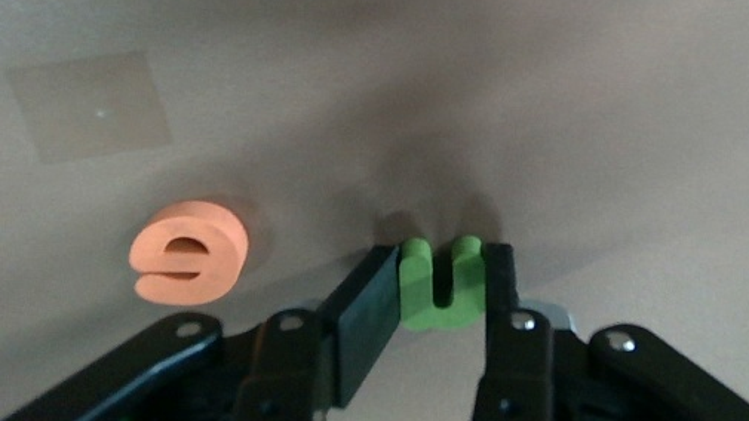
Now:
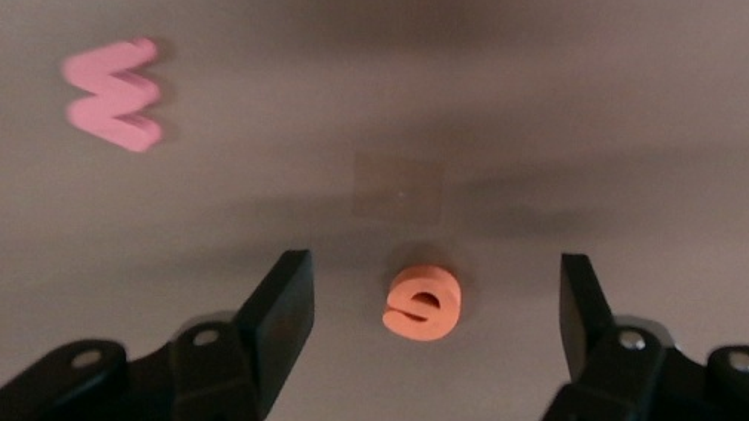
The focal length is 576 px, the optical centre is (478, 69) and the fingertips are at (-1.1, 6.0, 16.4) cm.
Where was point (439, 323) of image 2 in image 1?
[217, 277]
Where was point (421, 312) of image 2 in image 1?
[188, 265]
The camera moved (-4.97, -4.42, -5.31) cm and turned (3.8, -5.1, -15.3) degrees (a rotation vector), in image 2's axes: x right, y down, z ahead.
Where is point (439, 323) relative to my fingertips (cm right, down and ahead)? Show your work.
Same point in image 1: (217, 277)
Lens distortion: small
With the camera's turn undone = (217, 277) rotated by (-3.8, 5.1, 15.3) degrees = (222, 243)
Shift in x = 222 − 439 = -217 px
Pixels from centre = 222 − 478 = -256 px
Depth = (focal length × move right − pixels from centre × move ahead) / shift = (576 × (-4.97) − (-256) × (-5.31)) / (-217) = (-2862.72 − 1359.36) / (-217) = -4222.08 / (-217) = 19.5 cm
Right of the camera = (x − centre x) × depth / focal length = (439 − 478) × 19.5 / 576 = -1.3 cm
Down from the camera = (y − centre y) × depth / focal length = (323 − 69) × 19.5 / 576 = 8.6 cm
From the fingertips = (right, down, depth) − fingertips = (-1.3, 8.6, 19.5) − (-1.1, 6.0, 16.4) = (-0.2, 2.6, 3.1) cm
Would closing now pinch that exact spot? no
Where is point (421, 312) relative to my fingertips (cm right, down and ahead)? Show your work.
Same point in image 1: (188, 265)
Lens distortion: small
With the camera's turn undone = (188, 265) rotated by (-3.8, 5.1, 15.3) degrees = (199, 223)
Shift in x = 199 − 421 = -222 px
Pixels from centre = 199 − 478 = -279 px
Depth = (focal length × move right − pixels from centre × move ahead) / shift = (576 × (-4.97) − (-279) × (-5.31)) / (-222) = (-2862.72 − 1481.49) / (-222) = -4344.21 / (-222) = 19.6 cm
Right of the camera = (x − centre x) × depth / focal length = (421 − 478) × 19.6 / 576 = -1.9 cm
Down from the camera = (y − centre y) × depth / focal length = (312 − 69) × 19.6 / 576 = 8.3 cm
From the fingertips = (right, down, depth) − fingertips = (-1.9, 8.3, 19.6) − (-1.1, 6.0, 16.4) = (-0.8, 2.3, 3.2) cm
Would closing now pinch that exact spot? no
